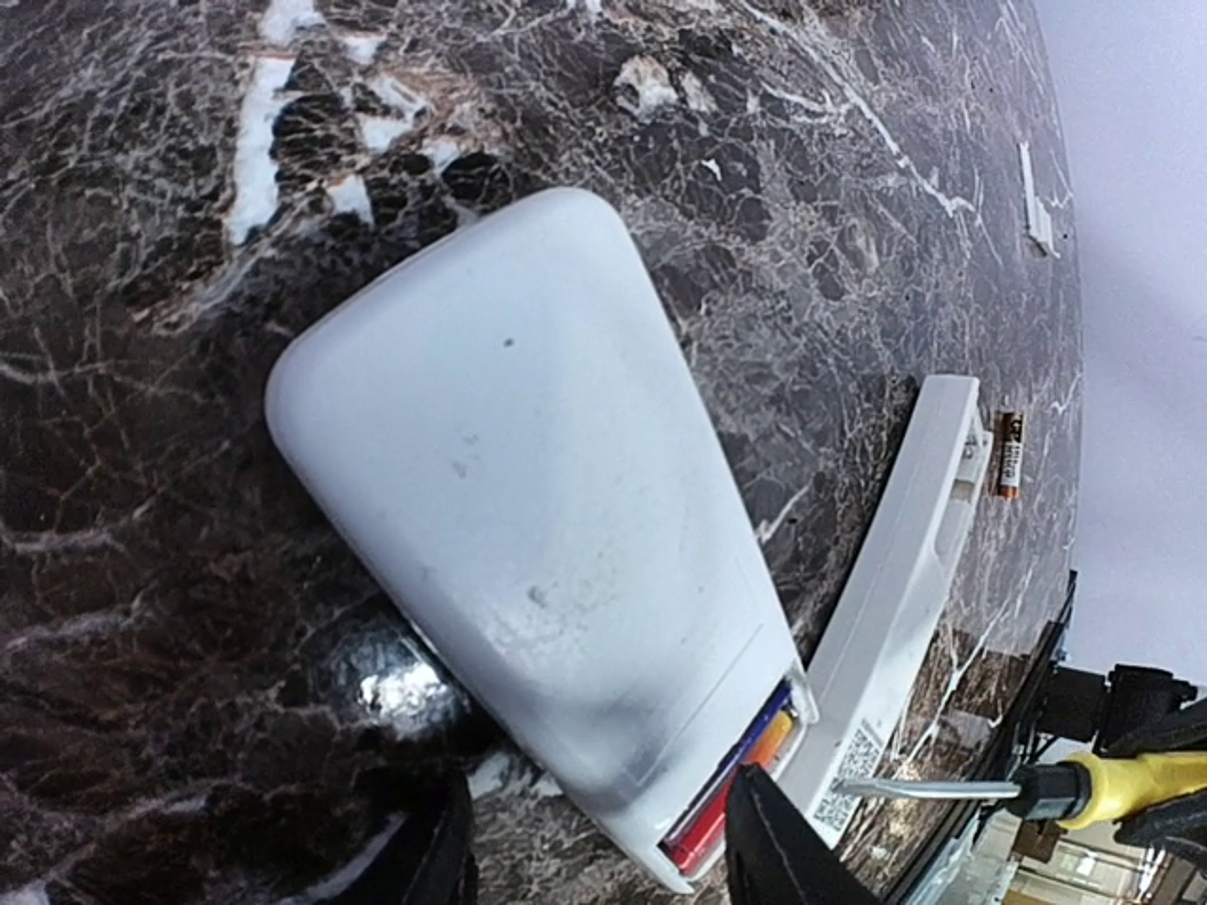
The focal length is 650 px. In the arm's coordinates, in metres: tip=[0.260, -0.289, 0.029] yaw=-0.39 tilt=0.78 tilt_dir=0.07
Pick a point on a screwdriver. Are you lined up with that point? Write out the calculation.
Screwdriver: pixel (1083, 790)
Where the gripper would land if lowered straight down: (602, 797)
Gap right in the picture ≈ 0.087 m
Gap up in the picture ≈ -0.025 m
Picture right, in the arm's axes = (cos(yaw), sin(yaw)) = (cos(-0.39), sin(-0.39)) = (0.925, -0.380)
Picture up, in the arm's axes = (-sin(yaw), cos(yaw)) = (0.380, 0.925)
Move = gap right × picture right + gap up × picture up = 0.087 × (0.925, -0.380) + (-0.025) × (0.380, 0.925) = (0.071, -0.056) m
Target = tip + move = (0.260, -0.289) + (0.071, -0.056) = (0.331, -0.345) m
Distance to move = √(0.071² + (-0.056)²) = 0.090 m
Lined up (within 0.02 m)? 0.090 ≥ 0.02, so no
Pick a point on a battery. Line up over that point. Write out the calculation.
Battery: pixel (1011, 423)
Where the gripper would land if lowered straight down: (602, 797)
Gap right in the picture ≈ 0.282 m
Gap up in the picture ≈ 0.047 m
Picture right, in the arm's axes = (cos(yaw), sin(yaw)) = (cos(-0.39), sin(-0.39)) = (0.925, -0.380)
Picture up, in the arm's axes = (-sin(yaw), cos(yaw)) = (0.380, 0.925)
Move = gap right × picture right + gap up × picture up = 0.282 × (0.925, -0.380) + 0.047 × (0.380, 0.925) = (0.279, -0.064) m
Target = tip + move = (0.260, -0.289) + (0.279, -0.064) = (0.539, -0.353) m
Distance to move = √(0.279² + (-0.064)²) = 0.286 m
Lined up already (within 0.02 m)? 0.286 ≥ 0.02, so no
